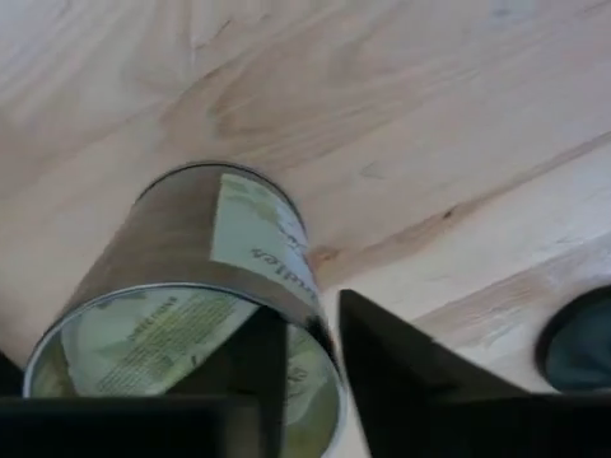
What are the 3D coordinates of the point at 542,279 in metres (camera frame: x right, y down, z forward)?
(0.114, 0.024, 0.208)

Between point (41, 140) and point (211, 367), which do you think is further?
point (41, 140)

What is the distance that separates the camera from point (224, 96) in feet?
0.511

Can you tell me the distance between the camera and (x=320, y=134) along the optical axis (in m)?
0.166

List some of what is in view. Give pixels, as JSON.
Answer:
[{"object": "pale greenish-gold can", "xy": [192, 305]}]

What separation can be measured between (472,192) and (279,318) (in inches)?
5.04

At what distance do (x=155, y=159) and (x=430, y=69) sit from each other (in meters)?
0.112

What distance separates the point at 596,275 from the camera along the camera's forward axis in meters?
0.209

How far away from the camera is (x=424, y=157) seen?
174 millimetres

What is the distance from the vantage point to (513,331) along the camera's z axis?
0.725 ft

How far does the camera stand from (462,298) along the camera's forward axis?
209 millimetres

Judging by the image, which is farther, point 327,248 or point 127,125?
point 327,248

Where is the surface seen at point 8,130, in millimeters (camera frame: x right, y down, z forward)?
(-118, -39, 153)

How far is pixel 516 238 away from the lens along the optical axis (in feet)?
0.642

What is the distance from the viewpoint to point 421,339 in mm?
78

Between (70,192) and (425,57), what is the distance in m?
0.152

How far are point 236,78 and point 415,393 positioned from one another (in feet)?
0.423

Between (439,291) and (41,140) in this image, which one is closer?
(41,140)
